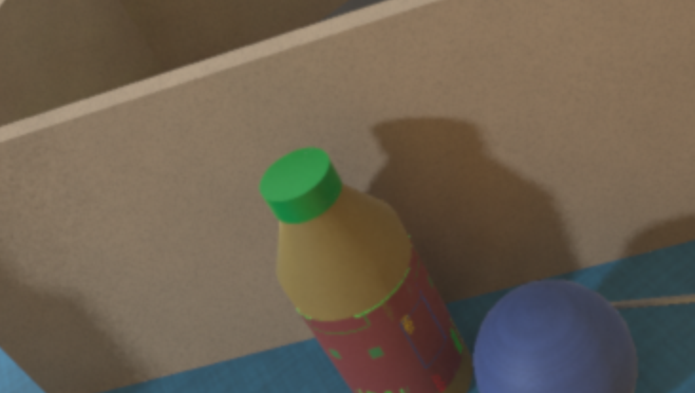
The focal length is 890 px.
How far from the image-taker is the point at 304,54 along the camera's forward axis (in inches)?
14.40

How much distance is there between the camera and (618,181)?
403mm

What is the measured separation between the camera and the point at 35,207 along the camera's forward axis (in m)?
0.433

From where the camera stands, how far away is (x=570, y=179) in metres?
0.404

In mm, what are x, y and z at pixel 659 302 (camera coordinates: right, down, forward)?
(144, 49, 406)

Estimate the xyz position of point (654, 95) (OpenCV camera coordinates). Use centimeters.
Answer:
(13.2, -4.3, 36.9)

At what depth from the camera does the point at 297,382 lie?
47.0 cm

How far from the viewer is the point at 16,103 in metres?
0.541

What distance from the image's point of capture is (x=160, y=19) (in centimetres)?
69.3

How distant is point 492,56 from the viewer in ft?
1.184

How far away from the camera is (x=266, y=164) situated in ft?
1.336

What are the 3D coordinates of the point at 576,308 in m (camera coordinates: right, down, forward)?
(0.090, 0.044, 0.348)

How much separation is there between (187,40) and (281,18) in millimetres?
79
